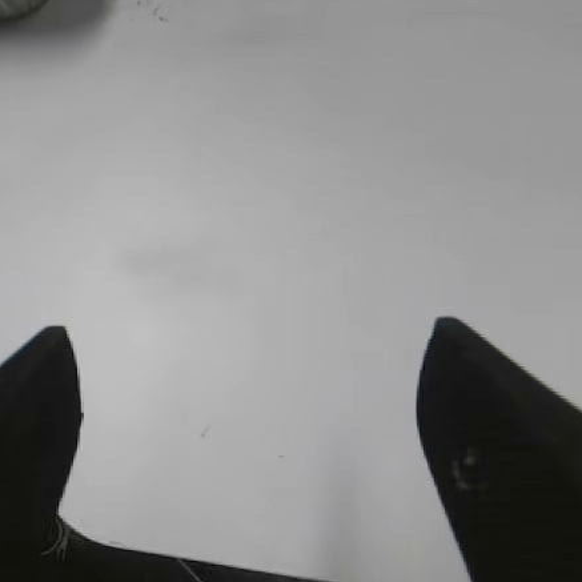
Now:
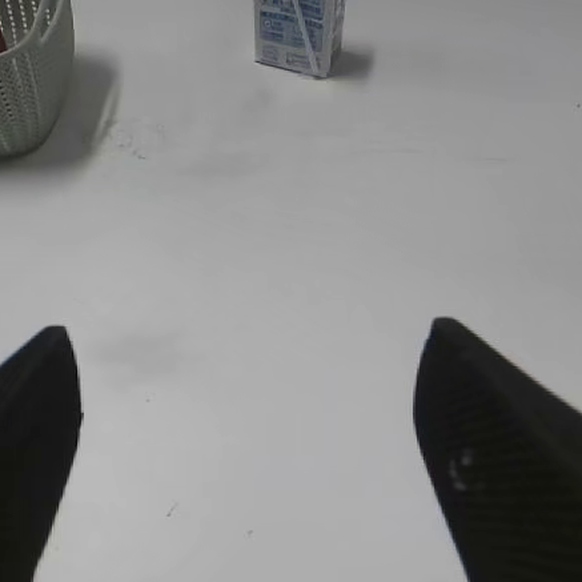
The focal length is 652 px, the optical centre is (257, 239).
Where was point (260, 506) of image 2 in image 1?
[292, 434]
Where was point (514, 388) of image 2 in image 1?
on the gripper
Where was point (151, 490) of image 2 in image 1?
[183, 413]
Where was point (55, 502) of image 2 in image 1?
on the gripper
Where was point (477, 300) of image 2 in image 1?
[541, 215]
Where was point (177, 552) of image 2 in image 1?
[211, 474]
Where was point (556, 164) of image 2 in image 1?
out of view
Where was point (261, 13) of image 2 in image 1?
out of view
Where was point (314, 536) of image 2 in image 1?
[346, 466]
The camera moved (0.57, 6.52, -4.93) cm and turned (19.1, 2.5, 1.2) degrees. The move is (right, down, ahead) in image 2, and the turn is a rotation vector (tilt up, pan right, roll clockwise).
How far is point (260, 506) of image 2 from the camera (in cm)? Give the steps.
In image 1: (292, 434)
Lens distortion: small
With the camera's turn undone = (292, 434) rotated by (-19.1, -2.5, -1.2) degrees = (274, 707)
Disparity in y = 707 - 506 = 201 px
Pixels from centre = 707 - 239 = 468 px
Depth = (focal length × move down - pixels from centre × move ahead) / disparity = (652 × 6.52 - 468 × (-4.93)) / 201 = (4251.04 - (-2307.24)) / 201 = 6558.28 / 201 = 32.6 cm
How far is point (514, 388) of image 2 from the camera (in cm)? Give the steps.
In image 1: it moves with the camera, so can't triangulate
Estimated depth ≈ 9.4 cm
